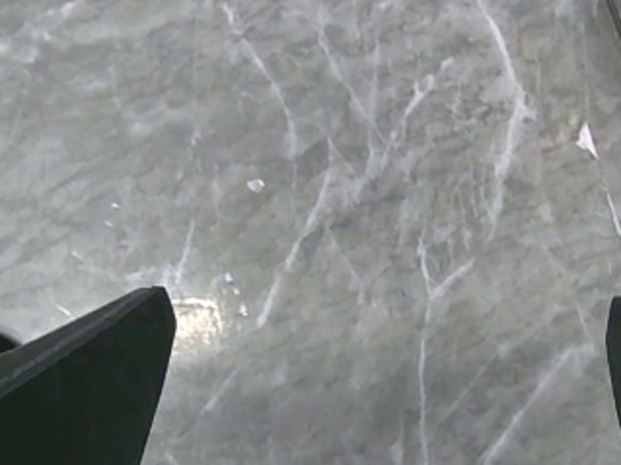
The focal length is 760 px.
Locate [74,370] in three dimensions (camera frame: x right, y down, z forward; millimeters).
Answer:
(-33, 20, 114)

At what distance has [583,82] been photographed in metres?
0.40

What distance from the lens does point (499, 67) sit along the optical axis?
1.303 ft

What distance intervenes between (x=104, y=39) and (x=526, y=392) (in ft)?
0.88

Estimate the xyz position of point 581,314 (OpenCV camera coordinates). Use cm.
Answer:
(13.9, 4.2, 37.9)

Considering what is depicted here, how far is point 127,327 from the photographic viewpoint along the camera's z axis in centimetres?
13.3

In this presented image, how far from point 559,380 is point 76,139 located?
260 mm

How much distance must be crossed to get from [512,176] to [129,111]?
0.19 metres

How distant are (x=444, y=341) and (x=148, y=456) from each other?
0.14m

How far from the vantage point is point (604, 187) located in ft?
1.29

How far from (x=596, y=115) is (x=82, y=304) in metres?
0.28

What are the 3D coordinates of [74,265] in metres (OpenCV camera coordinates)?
(-0.104, 0.015, 0.358)

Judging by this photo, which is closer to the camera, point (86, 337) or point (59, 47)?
point (86, 337)

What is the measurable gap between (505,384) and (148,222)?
187mm

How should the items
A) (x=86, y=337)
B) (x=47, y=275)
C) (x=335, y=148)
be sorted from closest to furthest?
(x=86, y=337) < (x=47, y=275) < (x=335, y=148)

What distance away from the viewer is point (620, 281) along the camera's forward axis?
38.4 centimetres

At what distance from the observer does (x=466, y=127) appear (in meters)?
0.39

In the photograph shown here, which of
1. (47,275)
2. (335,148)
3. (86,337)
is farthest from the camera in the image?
(335,148)

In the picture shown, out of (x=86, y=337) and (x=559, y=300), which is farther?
(x=559, y=300)

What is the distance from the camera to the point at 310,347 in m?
0.36

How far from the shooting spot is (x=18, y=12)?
375 mm

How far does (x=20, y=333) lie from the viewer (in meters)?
0.35

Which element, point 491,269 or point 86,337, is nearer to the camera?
point 86,337
